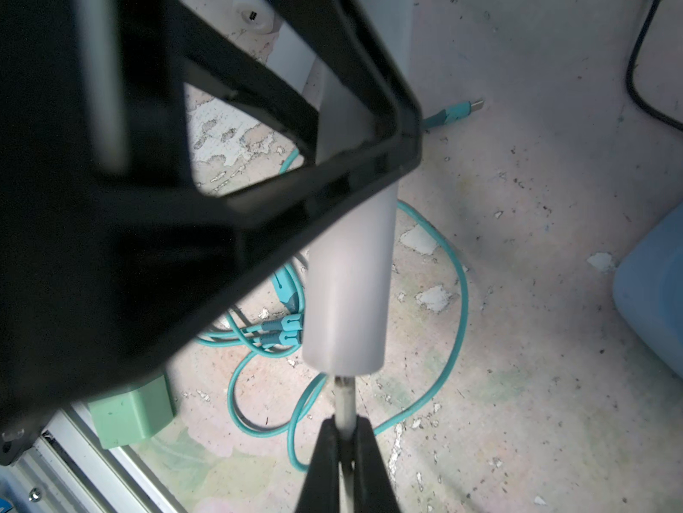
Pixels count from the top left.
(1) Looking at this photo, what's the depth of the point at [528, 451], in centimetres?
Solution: Roughly 17.0 centimetres.
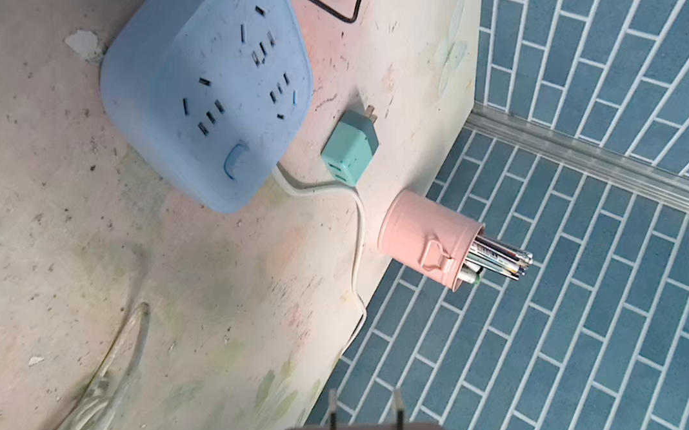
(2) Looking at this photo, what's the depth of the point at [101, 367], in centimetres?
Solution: Roughly 24.1 centimetres.
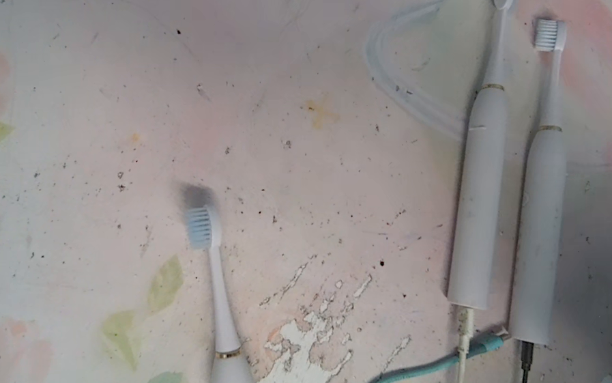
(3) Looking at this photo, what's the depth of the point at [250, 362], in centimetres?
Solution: Roughly 26.8 centimetres.
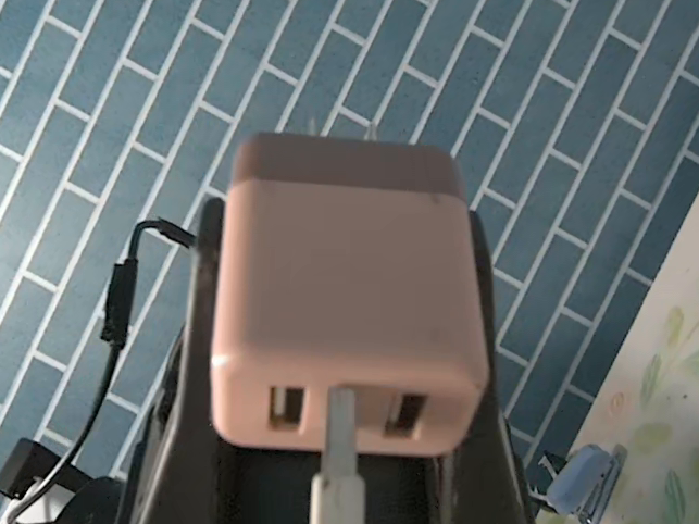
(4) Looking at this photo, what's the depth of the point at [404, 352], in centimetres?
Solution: Roughly 10.9 centimetres.
